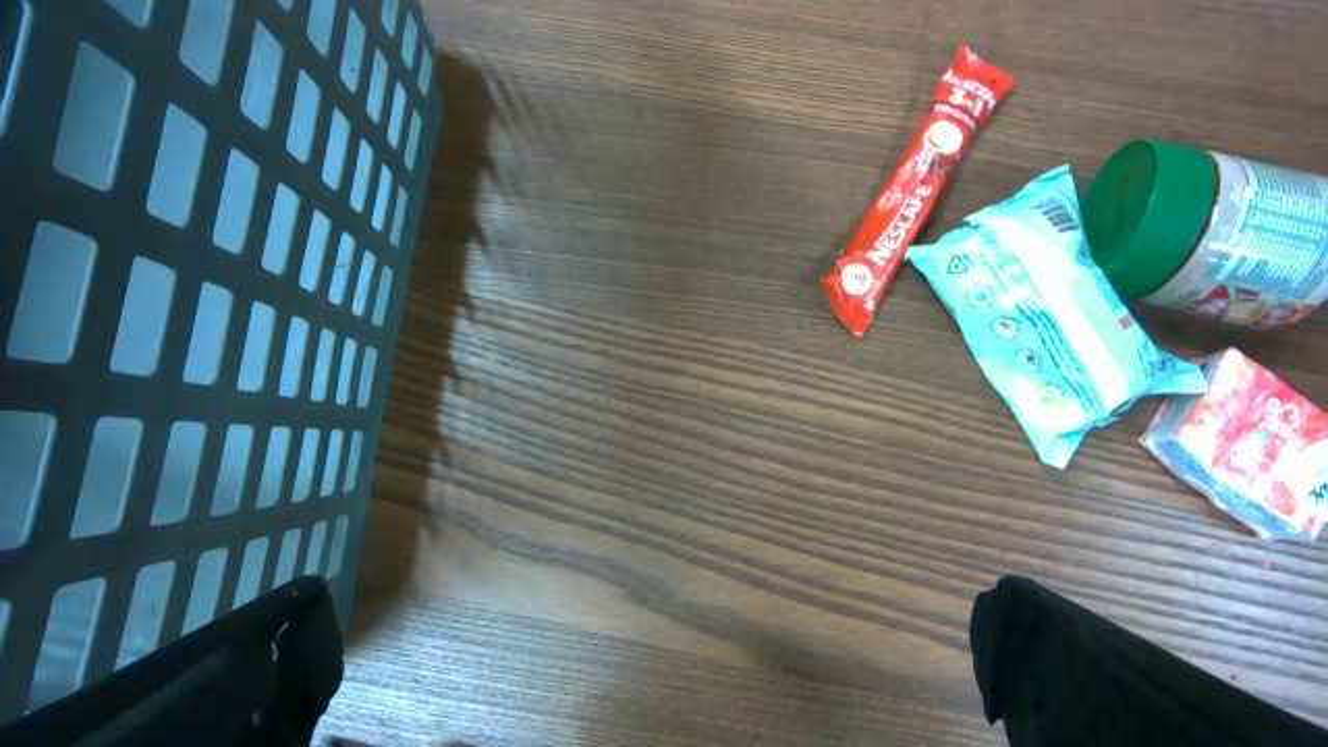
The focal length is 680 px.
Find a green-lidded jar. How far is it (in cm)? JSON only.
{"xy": [1206, 220], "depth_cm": 26.5}
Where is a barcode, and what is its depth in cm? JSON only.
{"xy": [1053, 208], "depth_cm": 30.1}
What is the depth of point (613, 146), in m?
0.35
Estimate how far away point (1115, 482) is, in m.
0.32
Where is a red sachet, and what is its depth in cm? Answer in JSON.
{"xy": [976, 86], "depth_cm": 33.3}
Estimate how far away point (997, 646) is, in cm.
9.4
